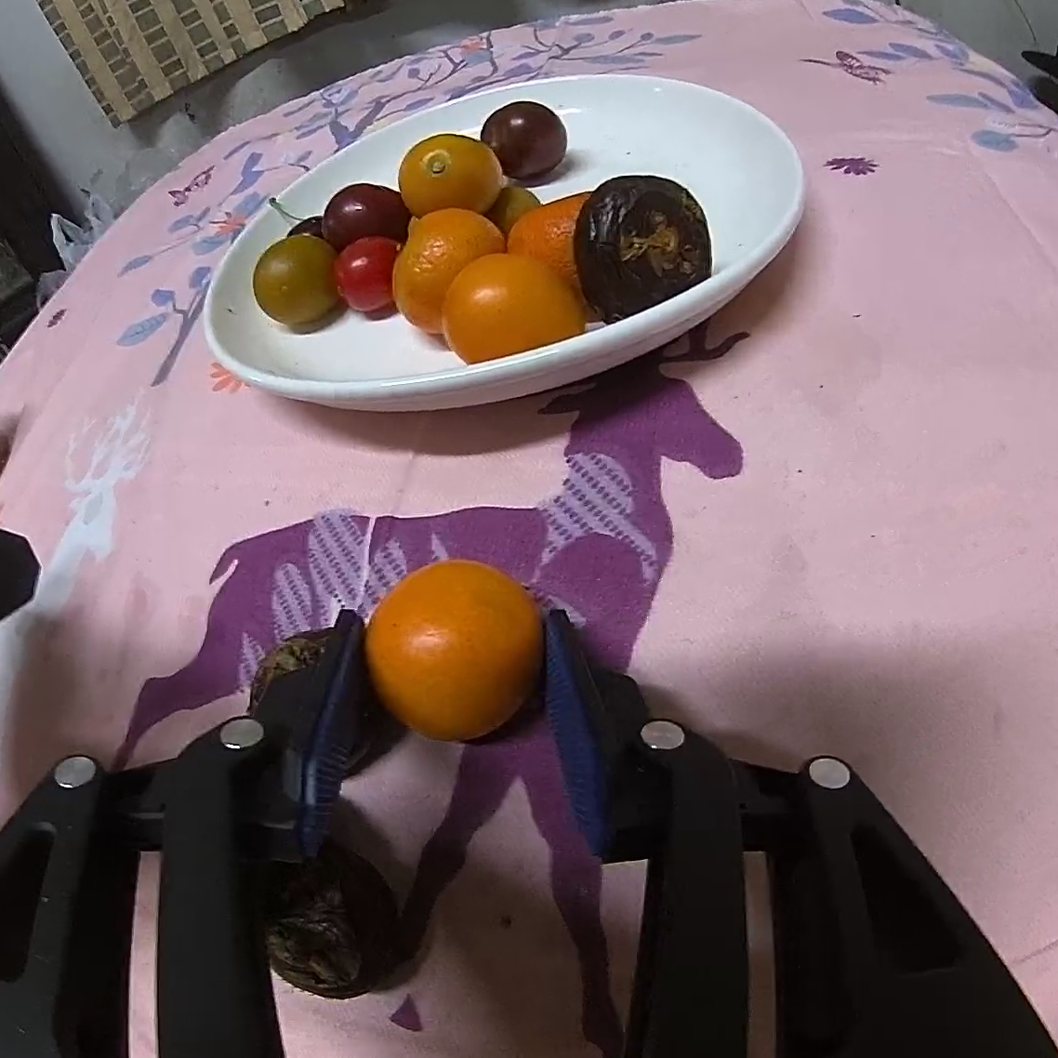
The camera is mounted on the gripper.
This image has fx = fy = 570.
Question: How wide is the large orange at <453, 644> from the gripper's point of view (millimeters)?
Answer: My estimate is 35 millimeters.

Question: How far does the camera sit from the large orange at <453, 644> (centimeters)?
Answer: 10.5 centimeters or so.

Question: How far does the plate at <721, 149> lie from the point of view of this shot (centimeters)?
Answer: It's about 20.0 centimeters away.

